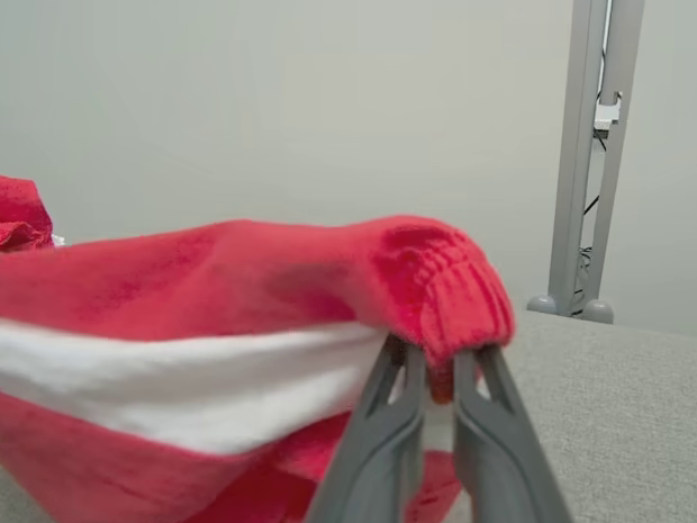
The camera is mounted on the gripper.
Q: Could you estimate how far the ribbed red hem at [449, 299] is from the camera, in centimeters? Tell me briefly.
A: The ribbed red hem at [449, 299] is at a depth of 9.4 cm.
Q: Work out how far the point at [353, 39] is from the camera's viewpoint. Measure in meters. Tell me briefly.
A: Measured from the camera, the point at [353, 39] is 0.700 m away.
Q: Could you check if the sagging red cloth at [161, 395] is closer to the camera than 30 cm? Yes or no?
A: yes
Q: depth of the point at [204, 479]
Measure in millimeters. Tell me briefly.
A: Looking through the camera, the point at [204, 479] is about 127 mm away.
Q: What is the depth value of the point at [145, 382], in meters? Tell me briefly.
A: The range from the camera to the point at [145, 382] is 0.132 m.
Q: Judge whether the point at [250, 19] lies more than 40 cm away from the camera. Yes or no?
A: yes
